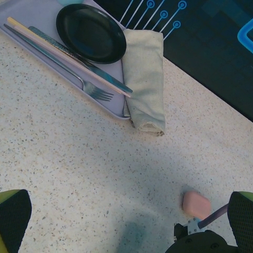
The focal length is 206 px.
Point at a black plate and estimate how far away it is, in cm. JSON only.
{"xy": [91, 32], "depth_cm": 43.2}
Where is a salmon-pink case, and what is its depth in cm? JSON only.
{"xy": [196, 204], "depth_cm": 38.7}
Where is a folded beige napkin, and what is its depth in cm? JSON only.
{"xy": [145, 78], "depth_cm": 43.6}
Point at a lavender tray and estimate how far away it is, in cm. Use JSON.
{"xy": [7, 16], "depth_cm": 36.2}
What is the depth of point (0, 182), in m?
0.274
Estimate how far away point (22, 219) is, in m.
0.090
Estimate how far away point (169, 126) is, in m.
0.456
